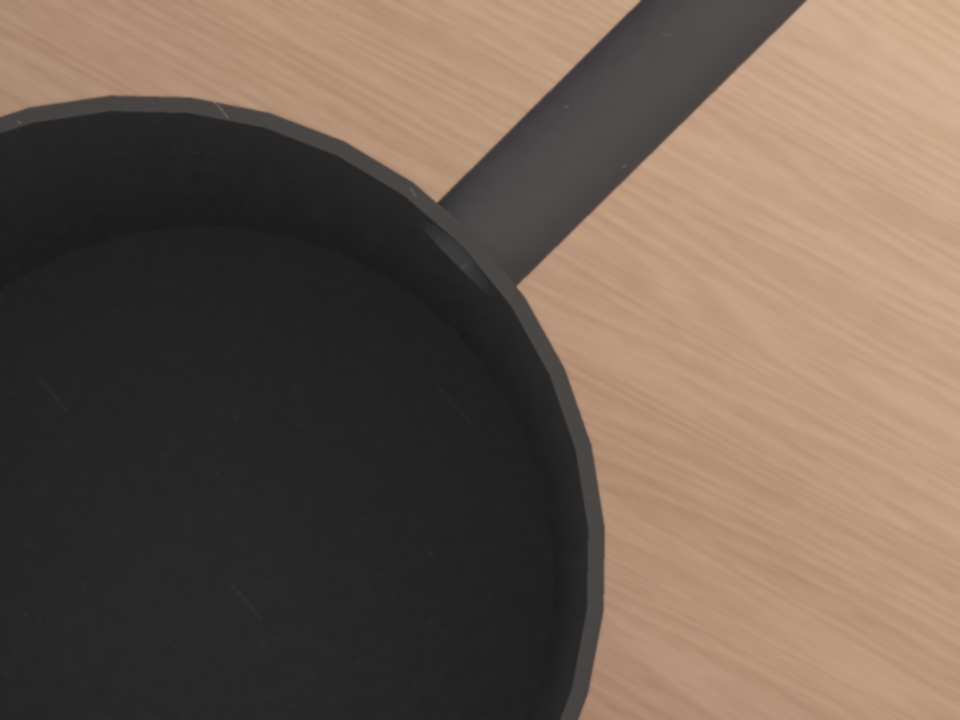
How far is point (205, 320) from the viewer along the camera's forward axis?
1.497 feet

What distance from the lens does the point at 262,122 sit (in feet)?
1.211

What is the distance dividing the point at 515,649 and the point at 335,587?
0.042m

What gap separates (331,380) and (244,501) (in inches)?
1.31

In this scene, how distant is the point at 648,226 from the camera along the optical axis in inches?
18.26

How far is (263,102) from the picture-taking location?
0.467 m

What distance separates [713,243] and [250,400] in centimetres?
11.2

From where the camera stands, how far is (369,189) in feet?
1.246

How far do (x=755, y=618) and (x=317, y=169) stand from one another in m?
0.148

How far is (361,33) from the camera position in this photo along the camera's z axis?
1.542ft

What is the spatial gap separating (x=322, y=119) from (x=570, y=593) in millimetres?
135

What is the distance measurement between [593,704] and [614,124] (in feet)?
0.480

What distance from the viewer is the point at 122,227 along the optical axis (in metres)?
0.452

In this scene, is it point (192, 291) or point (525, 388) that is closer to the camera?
point (525, 388)

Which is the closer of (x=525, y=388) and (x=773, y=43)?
(x=525, y=388)

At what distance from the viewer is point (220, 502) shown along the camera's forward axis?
450 mm

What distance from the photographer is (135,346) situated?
0.455m

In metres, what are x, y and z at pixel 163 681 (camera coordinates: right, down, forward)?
(-0.070, 0.071, 0.445)

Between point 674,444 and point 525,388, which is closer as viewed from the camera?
point 525,388

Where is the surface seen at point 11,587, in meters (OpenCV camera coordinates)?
(-0.104, 0.051, 0.448)

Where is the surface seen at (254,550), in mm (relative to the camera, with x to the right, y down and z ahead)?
(-50, 43, 449)
